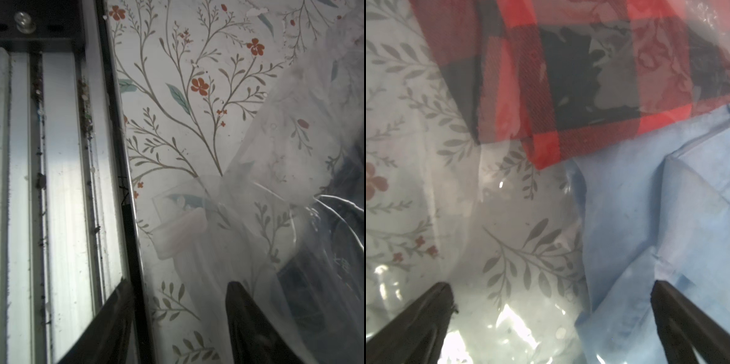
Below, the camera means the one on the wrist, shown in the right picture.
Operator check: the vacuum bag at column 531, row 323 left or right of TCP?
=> Left.
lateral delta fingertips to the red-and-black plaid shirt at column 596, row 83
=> Right: 1.9 cm.
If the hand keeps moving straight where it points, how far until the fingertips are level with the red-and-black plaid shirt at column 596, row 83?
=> 4.9 cm.
